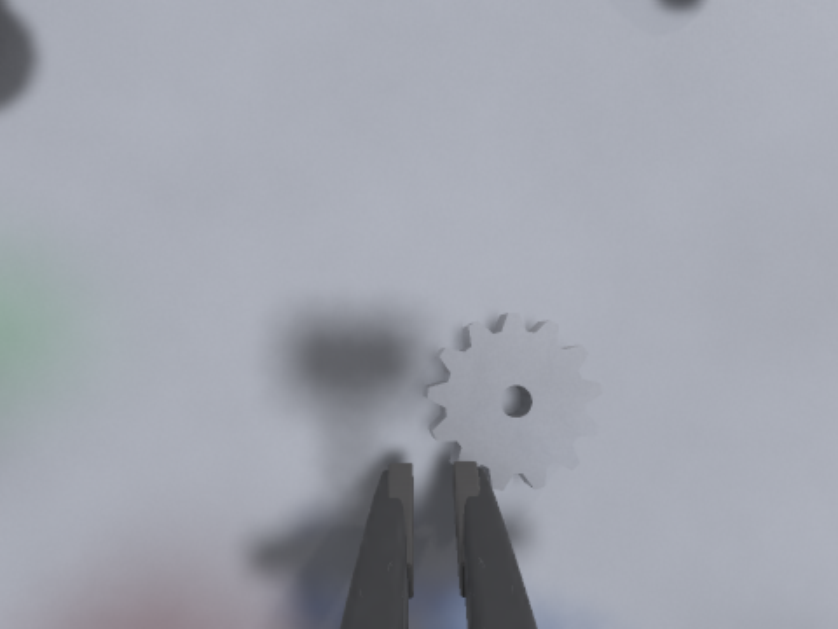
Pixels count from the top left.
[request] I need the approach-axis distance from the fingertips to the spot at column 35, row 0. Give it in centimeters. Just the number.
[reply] 5.5
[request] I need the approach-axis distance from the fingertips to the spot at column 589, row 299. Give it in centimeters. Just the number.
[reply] 3.0
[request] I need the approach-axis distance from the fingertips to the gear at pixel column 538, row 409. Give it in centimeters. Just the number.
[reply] 0.9
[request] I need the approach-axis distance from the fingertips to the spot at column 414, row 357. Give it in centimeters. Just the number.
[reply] 2.0
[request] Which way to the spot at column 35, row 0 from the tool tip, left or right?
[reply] left
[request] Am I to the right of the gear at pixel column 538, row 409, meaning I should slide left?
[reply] No.
